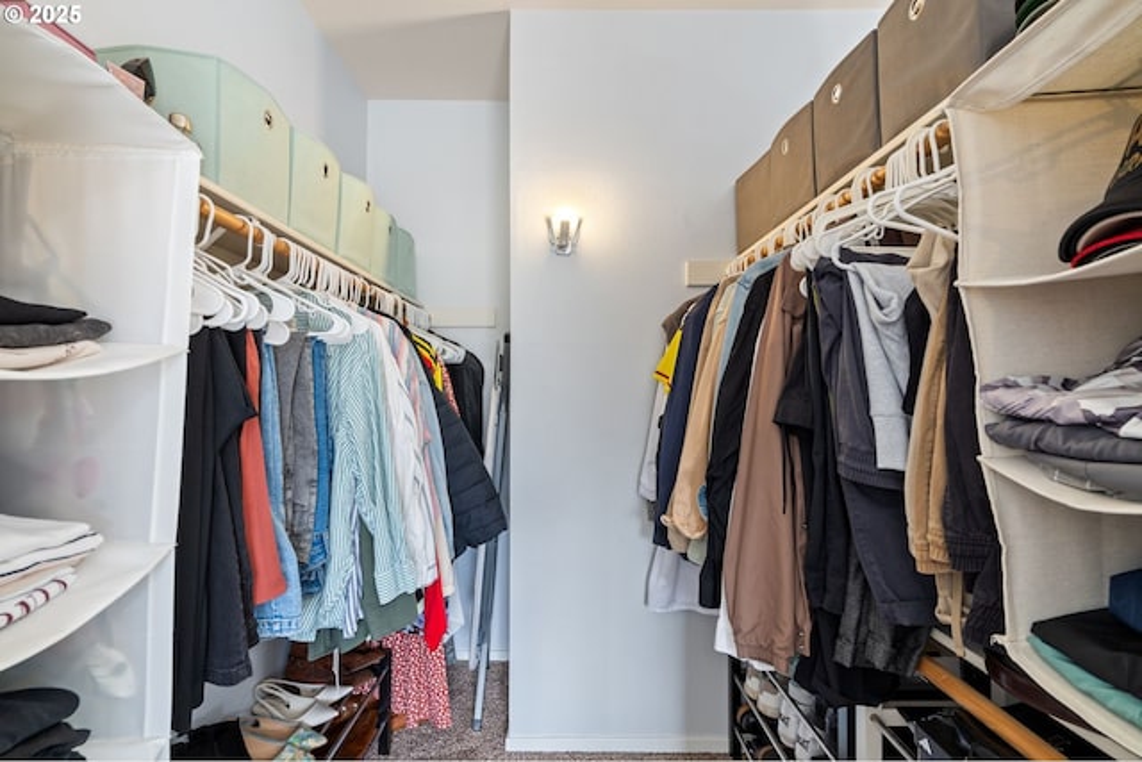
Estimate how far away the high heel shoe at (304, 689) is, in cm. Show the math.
Edges: (257, 686), (349, 695)
Real size across the line of sight ≈ 26.9 cm
Size in the image = √((349 - 257)² + (695 - 686)²) = 92 px
Focal length ≈ 510 px
Depth = focal length · real size / size in the image = 510 · 26.9 / 92 = 149.1 cm
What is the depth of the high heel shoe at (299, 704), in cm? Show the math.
Edges: (253, 694), (338, 712)
Real size across the line of sight ≈ 24.0 cm
Size in the image = √((338 - 253)² + (712 - 694)²) = 87 px
Depth = focal length · real size / size in the image = 510 · 24.0 / 87 = 140.7 cm
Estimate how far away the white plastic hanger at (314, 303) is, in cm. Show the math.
Edges: (288, 242), (331, 344)
Real size across the line of sight ≈ 23.6 cm
Size in the image = √((331 - 288)² + (344 - 242)²) = 111 px
Depth = focal length · real size / size in the image = 510 · 23.6 / 111 = 108.4 cm
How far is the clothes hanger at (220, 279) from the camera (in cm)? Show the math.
Edges: (212, 202), (208, 325)
Real size across the line of sight ≈ 21.1 cm
Size in the image = √((212 - 208)² + (325 - 202)²) = 123 px
Depth = focal length · real size / size in the image = 510 · 21.1 / 123 = 87.5 cm
